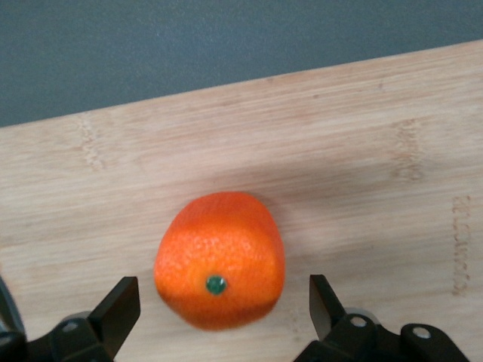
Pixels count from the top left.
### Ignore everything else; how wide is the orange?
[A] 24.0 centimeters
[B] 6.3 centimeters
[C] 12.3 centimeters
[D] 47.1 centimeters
[B]

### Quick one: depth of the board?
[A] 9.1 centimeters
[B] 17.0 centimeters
[B]

